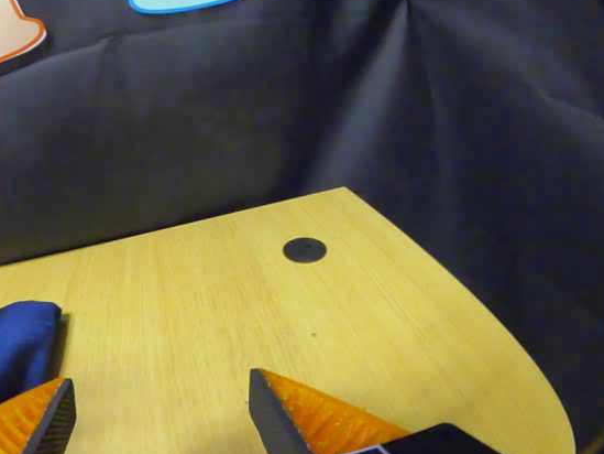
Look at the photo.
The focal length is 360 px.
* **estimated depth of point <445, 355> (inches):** 12
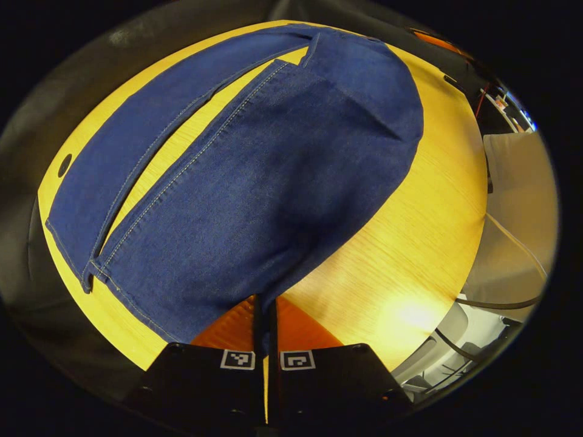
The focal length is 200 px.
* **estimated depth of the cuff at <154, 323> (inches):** 5
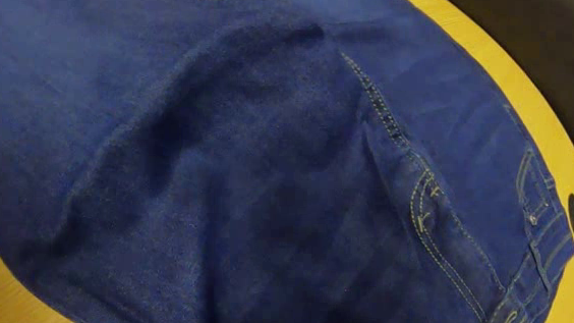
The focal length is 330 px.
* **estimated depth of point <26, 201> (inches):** 4
